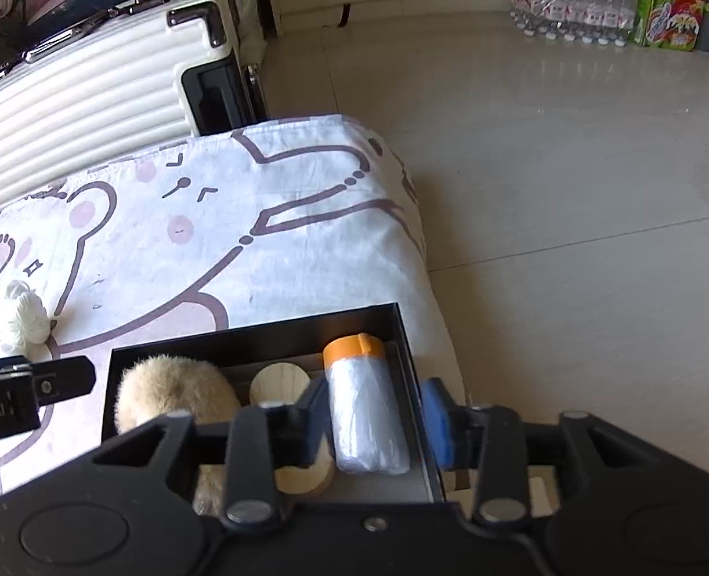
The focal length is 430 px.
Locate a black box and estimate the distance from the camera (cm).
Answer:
(255,334), 27.0 cm

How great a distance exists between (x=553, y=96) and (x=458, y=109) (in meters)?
0.24

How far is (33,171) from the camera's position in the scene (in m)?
0.49

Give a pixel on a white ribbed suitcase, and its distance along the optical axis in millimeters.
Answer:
(81,99), 435 millimeters

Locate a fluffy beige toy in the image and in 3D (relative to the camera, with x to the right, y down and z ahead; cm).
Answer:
(168, 389), at (-11.1, 6.0, 23.5)

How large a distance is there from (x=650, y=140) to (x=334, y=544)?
38.27 inches

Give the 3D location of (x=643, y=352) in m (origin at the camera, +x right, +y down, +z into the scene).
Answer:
(0.372, 0.086, 0.463)

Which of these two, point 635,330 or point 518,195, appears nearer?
point 635,330

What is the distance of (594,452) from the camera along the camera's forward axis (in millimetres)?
67

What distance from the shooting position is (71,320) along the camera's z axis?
37.1 cm

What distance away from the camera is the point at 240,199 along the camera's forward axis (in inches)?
17.28

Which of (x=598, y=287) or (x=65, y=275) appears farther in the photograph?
(x=598, y=287)

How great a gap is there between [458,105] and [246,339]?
2.419 ft

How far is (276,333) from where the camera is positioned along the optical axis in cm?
27.2

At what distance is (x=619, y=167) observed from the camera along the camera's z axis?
26.28 inches

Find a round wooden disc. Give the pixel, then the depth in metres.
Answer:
(278, 383), 0.284 metres

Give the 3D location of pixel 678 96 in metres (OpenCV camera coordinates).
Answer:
(0.859, -0.515, 0.827)

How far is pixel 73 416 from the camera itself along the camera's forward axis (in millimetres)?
307

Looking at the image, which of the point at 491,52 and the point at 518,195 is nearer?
the point at 518,195

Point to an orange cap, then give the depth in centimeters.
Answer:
(353,348), 27.5 centimeters

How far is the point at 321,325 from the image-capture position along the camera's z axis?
272 millimetres

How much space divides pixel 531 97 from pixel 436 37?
15.43 inches
